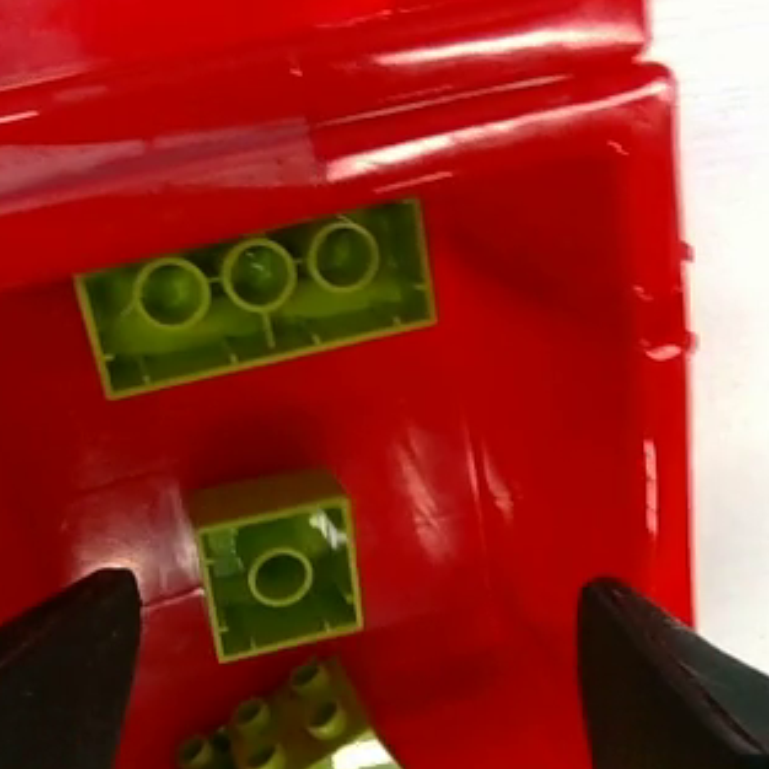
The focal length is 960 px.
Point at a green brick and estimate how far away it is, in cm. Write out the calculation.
Position in the image: (342, 278)
Edges: (90, 338), (425, 260)
Apparent size = sqrt((425 - 90)**2 + (338 - 260)**2) = 344 px
Actual size ~ 6.2 cm
Depth = focal length * actual size / apparent size = 960 * 6.2 / 344 = 17.3 cm
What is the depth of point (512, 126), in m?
0.121
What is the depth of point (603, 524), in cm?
17.0
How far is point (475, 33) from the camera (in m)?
0.116
